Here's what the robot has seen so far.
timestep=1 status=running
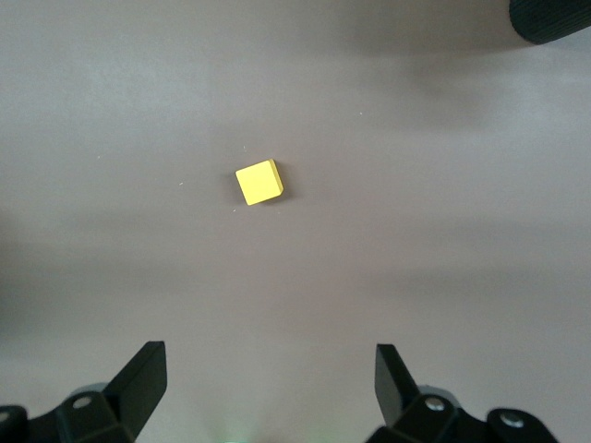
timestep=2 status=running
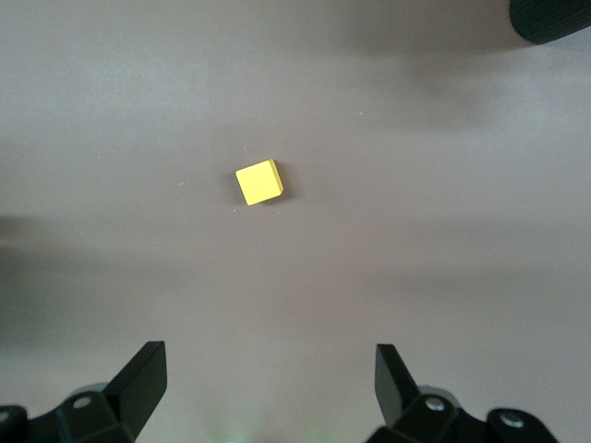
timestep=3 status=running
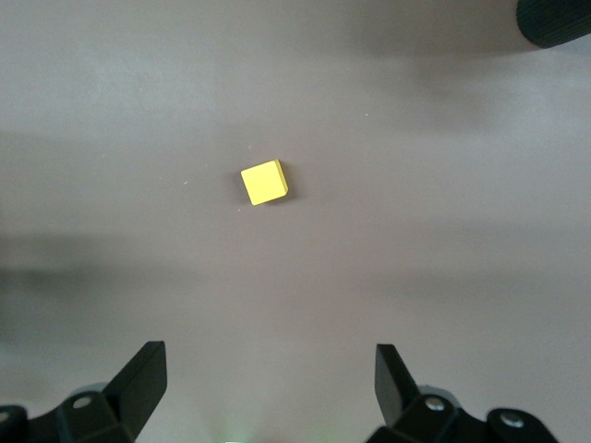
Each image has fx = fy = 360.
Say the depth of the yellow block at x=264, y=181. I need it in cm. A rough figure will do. roughly 48 cm
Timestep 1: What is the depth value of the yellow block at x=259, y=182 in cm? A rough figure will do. roughly 48 cm
